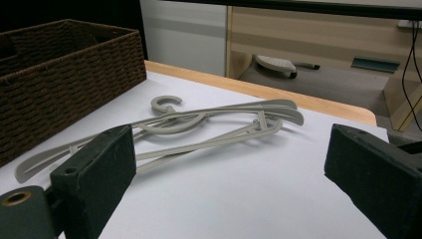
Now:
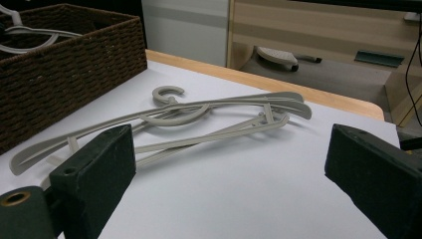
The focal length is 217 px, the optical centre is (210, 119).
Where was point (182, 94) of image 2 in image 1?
[180, 103]
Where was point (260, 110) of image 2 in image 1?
[254, 117]
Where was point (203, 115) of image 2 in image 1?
[200, 122]
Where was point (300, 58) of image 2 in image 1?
[298, 65]
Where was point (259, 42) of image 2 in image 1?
[257, 50]
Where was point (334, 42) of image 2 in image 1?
[331, 49]
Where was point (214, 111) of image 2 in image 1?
[210, 118]
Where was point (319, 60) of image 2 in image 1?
[318, 67]
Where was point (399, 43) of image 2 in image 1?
[394, 49]
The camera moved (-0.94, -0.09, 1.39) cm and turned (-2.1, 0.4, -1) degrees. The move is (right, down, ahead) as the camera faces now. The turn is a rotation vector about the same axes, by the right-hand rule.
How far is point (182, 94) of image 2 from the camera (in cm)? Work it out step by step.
In image 1: (180, 103)
Lens distortion: small
With the camera's turn undone = (180, 103) rotated by (2.1, -0.4, 1) degrees = (179, 94)
Disparity in x = 179 - 182 = -3 px, too small to triangulate
Depth ~ 44.6 cm
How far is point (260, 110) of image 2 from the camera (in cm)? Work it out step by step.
In image 1: (254, 117)
Lens distortion: small
With the camera's turn undone = (254, 117) rotated by (2.1, -0.4, 1) degrees = (253, 110)
Disparity in x = 253 - 260 = -7 px, too small to triangulate
Depth ~ 40.7 cm
